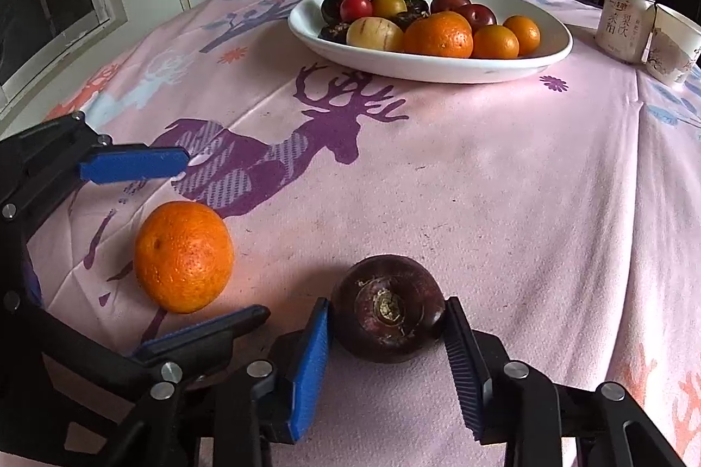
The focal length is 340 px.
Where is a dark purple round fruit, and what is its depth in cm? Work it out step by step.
Location: (388, 304)
Edges: (332, 308), (444, 308)
Size in the image = 444 − 332 = 112 px
Physical size ≈ 3.8 cm
Depth = focal length × physical size ÷ size in the image = 340 × 3.8 ÷ 112 = 11.5 cm
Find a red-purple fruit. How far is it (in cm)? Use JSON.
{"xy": [445, 0], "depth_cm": 26.0}
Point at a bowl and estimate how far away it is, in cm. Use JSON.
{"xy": [397, 61], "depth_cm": 18.8}
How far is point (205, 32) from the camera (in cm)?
33.3
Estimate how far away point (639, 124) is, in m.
0.206
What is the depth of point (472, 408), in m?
0.075
